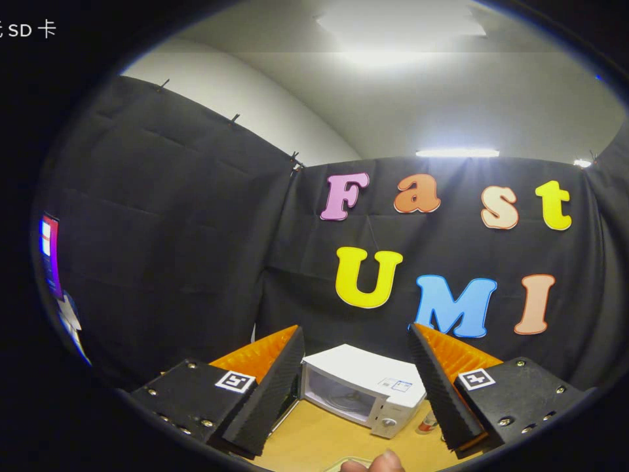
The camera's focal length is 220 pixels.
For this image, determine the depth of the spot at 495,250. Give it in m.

0.582 m

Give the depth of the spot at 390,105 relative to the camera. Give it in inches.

67.3 in

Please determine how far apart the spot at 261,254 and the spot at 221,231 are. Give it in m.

0.271 m

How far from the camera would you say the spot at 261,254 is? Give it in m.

1.151 m

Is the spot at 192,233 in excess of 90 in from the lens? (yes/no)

No

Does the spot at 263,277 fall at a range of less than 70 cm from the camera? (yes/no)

No

